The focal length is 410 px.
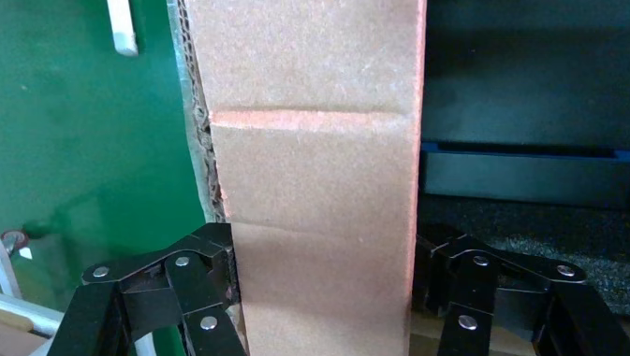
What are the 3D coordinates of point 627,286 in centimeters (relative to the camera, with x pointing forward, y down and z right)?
(27.5, 7.1, 20.4)

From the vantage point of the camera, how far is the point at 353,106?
110mm

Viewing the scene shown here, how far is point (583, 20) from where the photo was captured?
1.067 ft

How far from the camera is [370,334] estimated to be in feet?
0.423

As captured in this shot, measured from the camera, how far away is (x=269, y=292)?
134mm

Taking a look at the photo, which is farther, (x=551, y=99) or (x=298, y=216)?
(x=551, y=99)

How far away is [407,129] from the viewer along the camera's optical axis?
109 mm

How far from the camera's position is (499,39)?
1.140ft

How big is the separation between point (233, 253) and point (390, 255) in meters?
0.051

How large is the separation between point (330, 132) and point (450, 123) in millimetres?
297

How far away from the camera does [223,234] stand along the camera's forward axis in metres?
0.140

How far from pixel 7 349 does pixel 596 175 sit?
51.46 inches

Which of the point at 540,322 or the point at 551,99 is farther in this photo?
the point at 551,99

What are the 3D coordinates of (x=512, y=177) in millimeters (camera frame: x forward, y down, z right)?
(351, 0, 164)

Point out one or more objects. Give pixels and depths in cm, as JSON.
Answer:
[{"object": "small box", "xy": [316, 198], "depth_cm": 12.0}]

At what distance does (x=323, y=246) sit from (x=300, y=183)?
0.021 m

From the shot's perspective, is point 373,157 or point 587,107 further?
point 587,107

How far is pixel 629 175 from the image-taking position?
325 mm
